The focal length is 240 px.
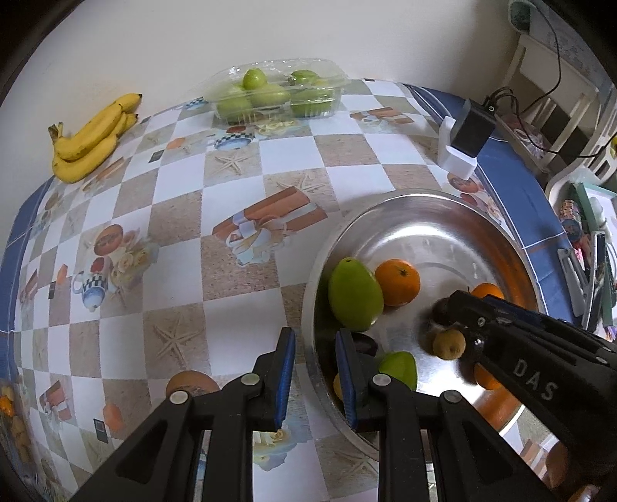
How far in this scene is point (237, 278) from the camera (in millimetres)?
188

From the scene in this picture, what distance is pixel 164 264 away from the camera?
0.625ft

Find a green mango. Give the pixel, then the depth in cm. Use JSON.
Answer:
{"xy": [355, 294], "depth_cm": 14.7}

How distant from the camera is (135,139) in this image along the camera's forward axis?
0.883 ft

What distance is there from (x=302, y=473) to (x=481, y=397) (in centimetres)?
16.8

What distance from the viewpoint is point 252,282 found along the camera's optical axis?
188 mm

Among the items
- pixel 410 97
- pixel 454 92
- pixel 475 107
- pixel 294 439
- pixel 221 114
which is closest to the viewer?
pixel 294 439

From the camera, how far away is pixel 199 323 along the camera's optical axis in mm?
174

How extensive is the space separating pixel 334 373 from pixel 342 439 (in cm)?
5.8

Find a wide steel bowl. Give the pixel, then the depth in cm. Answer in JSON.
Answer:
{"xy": [423, 194], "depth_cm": 18.8}

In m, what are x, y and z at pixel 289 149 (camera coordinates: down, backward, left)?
(-0.140, -0.245, 0.026)

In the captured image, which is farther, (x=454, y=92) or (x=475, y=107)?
(x=454, y=92)

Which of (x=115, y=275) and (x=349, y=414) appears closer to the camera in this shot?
(x=349, y=414)

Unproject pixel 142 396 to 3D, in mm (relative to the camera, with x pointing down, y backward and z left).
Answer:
(108, -146, 148)

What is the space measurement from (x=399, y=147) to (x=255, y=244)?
0.218 m

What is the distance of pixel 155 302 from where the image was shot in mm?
178

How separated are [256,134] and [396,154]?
176 mm

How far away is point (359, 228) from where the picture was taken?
0.595 feet

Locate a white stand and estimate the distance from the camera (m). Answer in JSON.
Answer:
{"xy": [457, 161], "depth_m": 0.232}

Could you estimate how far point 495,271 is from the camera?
192 mm
